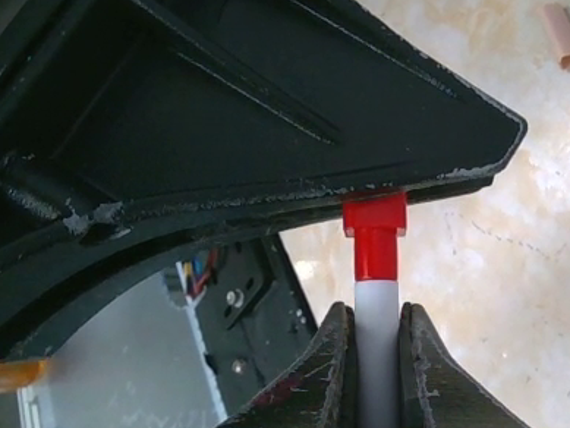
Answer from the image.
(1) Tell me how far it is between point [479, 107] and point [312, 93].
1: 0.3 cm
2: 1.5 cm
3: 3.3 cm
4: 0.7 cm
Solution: 3
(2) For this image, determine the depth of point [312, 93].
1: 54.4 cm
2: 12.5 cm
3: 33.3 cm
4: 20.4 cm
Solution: 2
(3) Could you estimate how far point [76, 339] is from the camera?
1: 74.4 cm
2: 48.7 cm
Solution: 1
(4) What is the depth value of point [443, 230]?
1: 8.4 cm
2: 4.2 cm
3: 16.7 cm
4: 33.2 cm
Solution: 4
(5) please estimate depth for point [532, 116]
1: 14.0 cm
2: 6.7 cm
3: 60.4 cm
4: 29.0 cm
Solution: 4
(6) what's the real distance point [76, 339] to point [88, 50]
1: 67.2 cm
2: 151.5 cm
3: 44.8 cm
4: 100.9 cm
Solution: 1
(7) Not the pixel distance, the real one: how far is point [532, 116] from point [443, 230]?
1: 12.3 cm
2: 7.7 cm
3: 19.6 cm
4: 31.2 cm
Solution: 2
